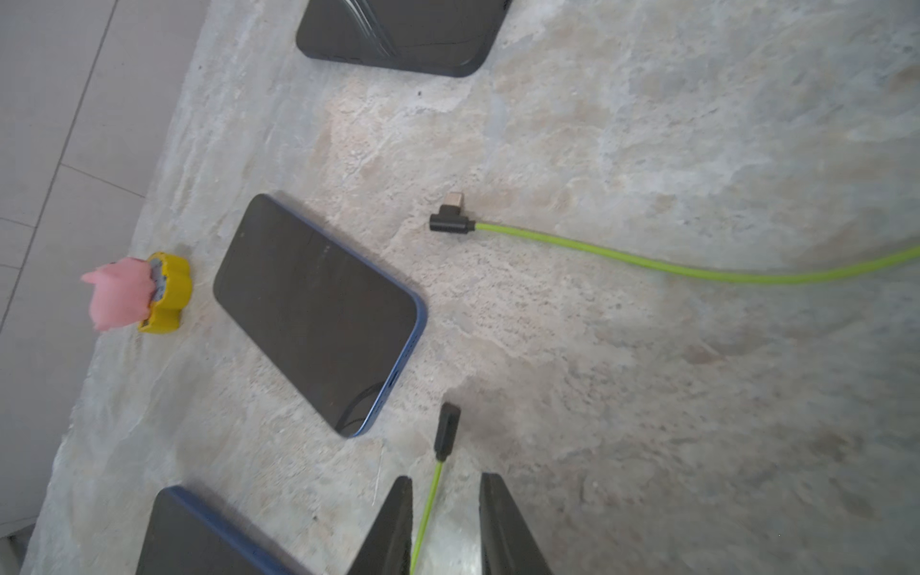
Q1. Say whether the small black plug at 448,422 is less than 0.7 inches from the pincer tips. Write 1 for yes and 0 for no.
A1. 0

